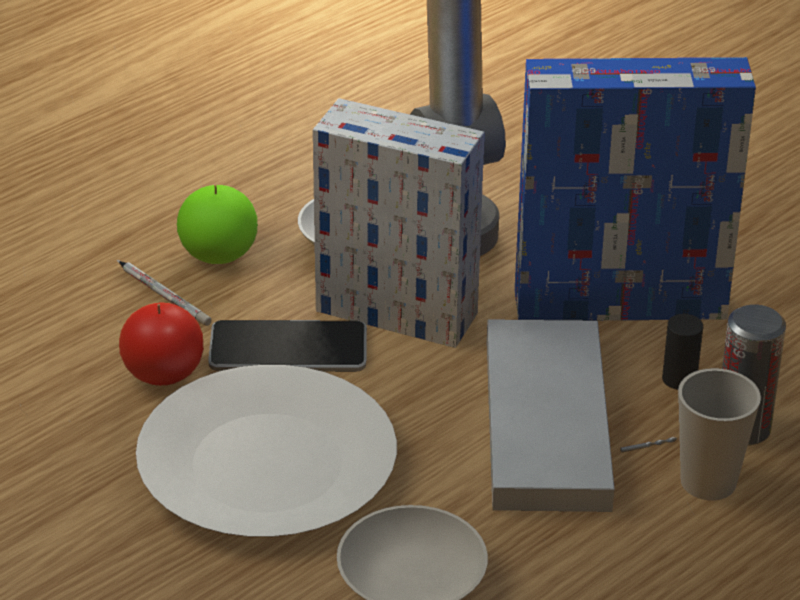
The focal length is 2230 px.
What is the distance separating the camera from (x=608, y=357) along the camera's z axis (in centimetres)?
221.1

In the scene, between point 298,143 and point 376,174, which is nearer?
point 376,174

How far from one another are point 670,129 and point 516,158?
394 millimetres

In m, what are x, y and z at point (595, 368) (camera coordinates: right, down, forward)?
(0.189, 0.066, 2.151)

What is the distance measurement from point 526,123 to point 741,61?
8.42 inches

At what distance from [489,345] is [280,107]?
52.7 cm

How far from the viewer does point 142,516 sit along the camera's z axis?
2.02m

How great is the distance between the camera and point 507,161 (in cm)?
248.8

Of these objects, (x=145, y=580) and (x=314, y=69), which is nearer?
(x=145, y=580)

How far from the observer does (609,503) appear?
202.5 centimetres

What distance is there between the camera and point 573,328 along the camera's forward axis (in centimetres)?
220.1

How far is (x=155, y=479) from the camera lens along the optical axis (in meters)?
2.03

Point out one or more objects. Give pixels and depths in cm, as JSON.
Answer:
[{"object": "phone", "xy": [289, 344], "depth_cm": 221.0}, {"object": "box", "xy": [631, 187], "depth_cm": 215.9}]

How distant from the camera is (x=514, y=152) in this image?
98.52 inches

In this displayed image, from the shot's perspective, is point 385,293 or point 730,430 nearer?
point 730,430

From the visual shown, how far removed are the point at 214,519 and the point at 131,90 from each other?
762mm

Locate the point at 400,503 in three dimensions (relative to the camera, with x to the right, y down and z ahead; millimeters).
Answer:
(0, 186, 2038)

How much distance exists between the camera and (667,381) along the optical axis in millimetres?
2172
